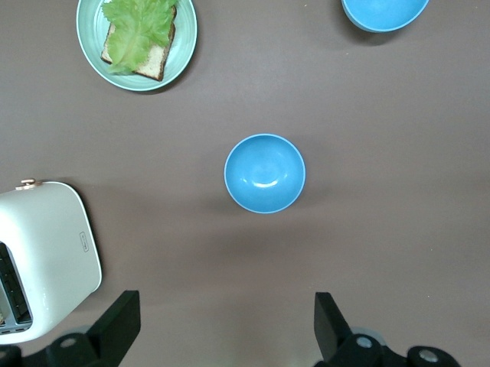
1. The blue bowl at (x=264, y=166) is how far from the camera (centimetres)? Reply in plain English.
The blue bowl at (x=264, y=166) is at a depth of 53 centimeters.
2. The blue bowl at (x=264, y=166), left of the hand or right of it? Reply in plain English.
With respect to the fingers, the blue bowl at (x=264, y=166) is located on the right.
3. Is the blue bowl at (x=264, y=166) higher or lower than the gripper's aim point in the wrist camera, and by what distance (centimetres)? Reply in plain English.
The vertical component of the blue bowl at (x=264, y=166)'s offset from the gripper axis, in the wrist image, is 7 centimeters up.
